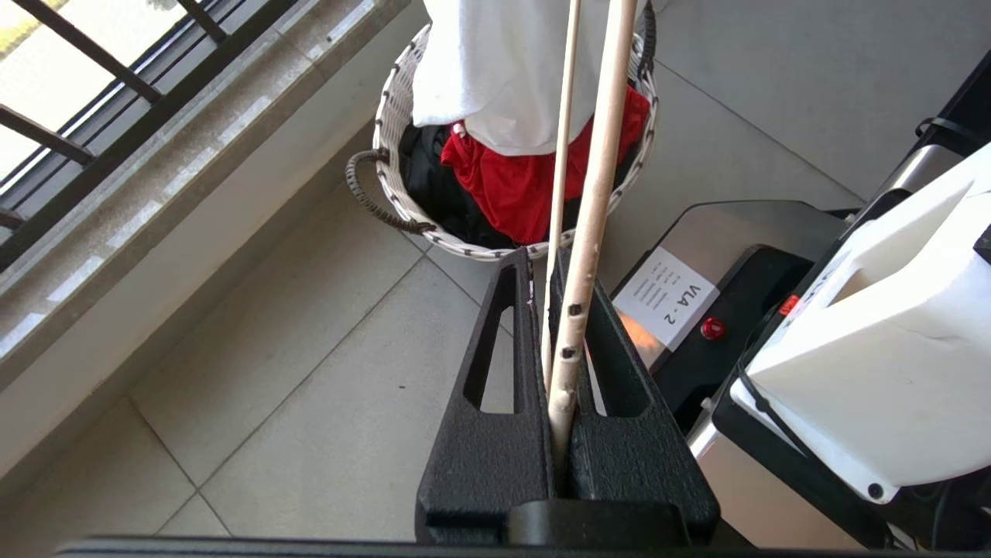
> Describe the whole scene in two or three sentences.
A black gripper holds pale, stick-like rods above a grey tiled floor, with a woven basket of white, red and black fabric beyond it. On the right is a piece of equipment with a white part, a red button and a label reading VLA - 2. A ledge and dark metal bars run along the upper left.
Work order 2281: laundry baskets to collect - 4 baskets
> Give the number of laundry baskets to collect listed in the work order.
4 baskets
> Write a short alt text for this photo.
Black gripper near a laundry basket
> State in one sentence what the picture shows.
The picture shows a black two-fingered gripper holding thin, pale rods in front of a basket of cloth on a tiled floor.
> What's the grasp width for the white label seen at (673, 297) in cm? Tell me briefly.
The breadth of the white label seen at (673, 297) is about 10.2cm.
